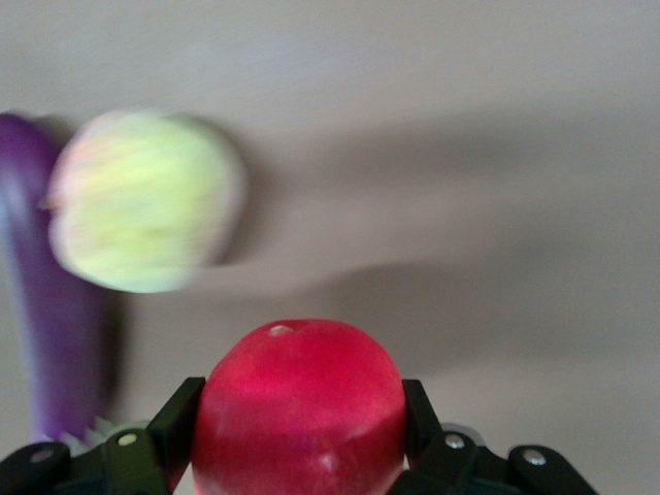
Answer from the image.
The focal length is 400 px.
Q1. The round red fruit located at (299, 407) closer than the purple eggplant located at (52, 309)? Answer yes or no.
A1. yes

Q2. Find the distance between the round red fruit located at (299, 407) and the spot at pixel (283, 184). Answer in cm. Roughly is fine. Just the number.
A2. 12

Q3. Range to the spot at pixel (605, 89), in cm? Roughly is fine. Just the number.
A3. 18

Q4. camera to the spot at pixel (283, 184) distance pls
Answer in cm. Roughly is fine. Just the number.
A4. 20

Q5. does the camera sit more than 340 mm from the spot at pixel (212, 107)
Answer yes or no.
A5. no

